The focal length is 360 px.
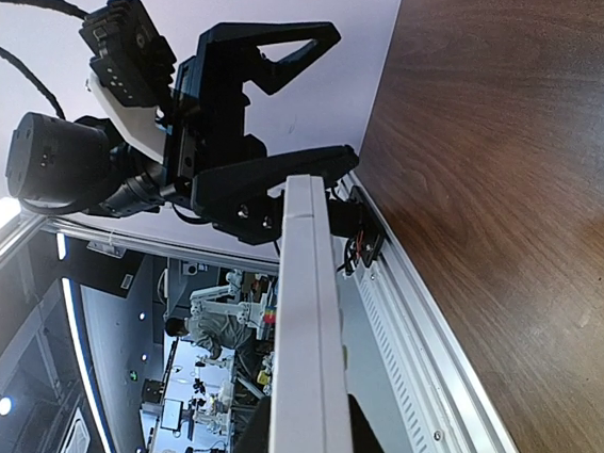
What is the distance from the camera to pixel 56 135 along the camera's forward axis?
181mm

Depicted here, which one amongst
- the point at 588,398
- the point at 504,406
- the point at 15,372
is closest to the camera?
the point at 588,398

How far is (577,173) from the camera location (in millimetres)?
201

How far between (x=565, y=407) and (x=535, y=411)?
0.091 feet

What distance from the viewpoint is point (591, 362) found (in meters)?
0.16

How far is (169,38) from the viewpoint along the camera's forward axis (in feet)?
2.08

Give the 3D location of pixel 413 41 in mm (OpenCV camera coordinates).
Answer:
(183, -301, 517)

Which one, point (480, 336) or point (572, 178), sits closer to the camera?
point (572, 178)

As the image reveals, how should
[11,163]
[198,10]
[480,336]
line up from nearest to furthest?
[11,163] < [480,336] < [198,10]

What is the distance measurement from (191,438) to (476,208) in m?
3.53

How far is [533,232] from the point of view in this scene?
9.52 inches

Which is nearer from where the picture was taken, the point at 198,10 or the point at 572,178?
the point at 572,178

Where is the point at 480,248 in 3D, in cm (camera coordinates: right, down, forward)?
(16.6, 2.1, 30.7)

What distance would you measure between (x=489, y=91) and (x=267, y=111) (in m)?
0.49

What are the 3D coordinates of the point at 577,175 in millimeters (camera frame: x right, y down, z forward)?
(194, -35, 201)

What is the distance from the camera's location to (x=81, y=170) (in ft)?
0.66

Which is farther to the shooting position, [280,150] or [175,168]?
[280,150]

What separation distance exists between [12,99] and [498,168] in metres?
0.98

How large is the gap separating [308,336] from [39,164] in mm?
195

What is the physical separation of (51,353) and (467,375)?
4.82m

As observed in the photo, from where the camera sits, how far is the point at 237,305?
1.48 meters

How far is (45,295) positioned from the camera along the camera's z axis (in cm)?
323.5

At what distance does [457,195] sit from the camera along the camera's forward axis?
359mm
